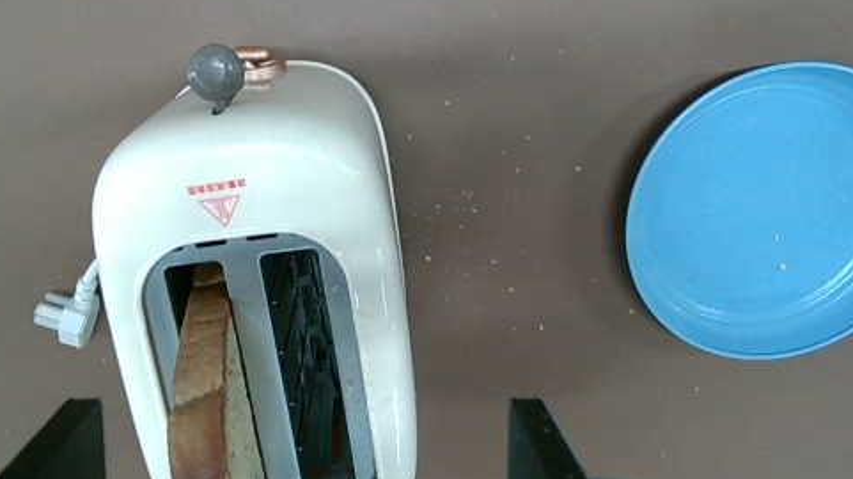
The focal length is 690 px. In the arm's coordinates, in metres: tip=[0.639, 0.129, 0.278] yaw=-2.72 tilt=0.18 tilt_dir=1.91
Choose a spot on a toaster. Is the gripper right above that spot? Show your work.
Toaster: at (261, 180)
Where the gripper would land: (330, 223)
Error right in the picture ≈ -0.027 m
Error up in the picture ≈ 0.020 m
Picture right, in the arm's axes = (cos(yaw), sin(yaw)) = (cos(-2.72), sin(-2.72)) = (-0.912, -0.409)
Picture up, in the arm's axes = (-sin(yaw), cos(yaw)) = (0.409, -0.912)
Move = error right * picture right + error up * picture up = -0.027 * (-0.912, -0.409) + 0.020 * (0.409, -0.912) = (0.033, -0.007) m
Goal = tip + move = (0.639, 0.129) + (0.033, -0.007) = (0.672, 0.122) m
Distance to move = sqrt(0.033^2 + (-0.007)^2) = 0.034 m
Lined up (within 0.02 m)? 0.034 >= 0.02, so no
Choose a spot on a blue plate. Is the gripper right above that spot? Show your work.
Blue plate: at (768, 220)
Where the gripper would land: (330, 223)
Error right in the picture ≈ 0.282 m
Error up in the picture ≈ -0.067 m
Picture right, in the arm's axes = (cos(yaw), sin(yaw)) = (cos(-2.72), sin(-2.72)) = (-0.912, -0.409)
Picture up, in the arm's axes = (-sin(yaw), cos(yaw)) = (0.409, -0.912)
Move = error right * picture right + error up * picture up = 0.282 * (-0.912, -0.409) + (-0.067) * (0.409, -0.912) = (-0.285, -0.054) m
Goal = tip + move = (0.639, 0.129) + (-0.285, -0.054) = (0.354, 0.075) m
Distance to move = sqrt((-0.285)^2 + (-0.054)^2) = 0.290 m
Lined up (within 0.02 m)? 0.290 >= 0.02, so no
